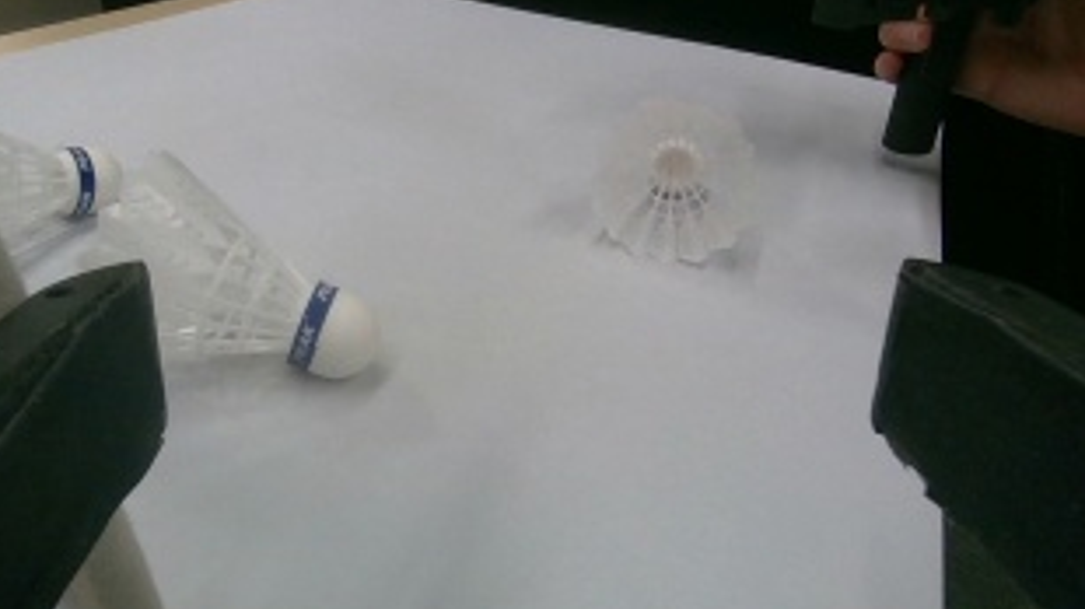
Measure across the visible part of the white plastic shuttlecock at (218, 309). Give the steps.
Physical size ≈ 4.0 cm
Opposite edges: (185, 353), (264, 250)
Size in the image = √((264 - 185)² + (353 - 250)²) = 130 px
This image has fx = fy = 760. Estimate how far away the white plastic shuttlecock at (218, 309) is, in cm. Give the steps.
Depth = focal length · physical size / size in the image = 760 · 4.0 / 130 = 23.4 cm
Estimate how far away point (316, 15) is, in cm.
57.0
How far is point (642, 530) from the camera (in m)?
0.188
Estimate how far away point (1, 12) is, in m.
1.226
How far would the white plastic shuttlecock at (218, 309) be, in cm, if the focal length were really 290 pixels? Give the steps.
Depth = focal length · physical size / size in the image = 290 · 4.0 / 130 = 8.9 cm
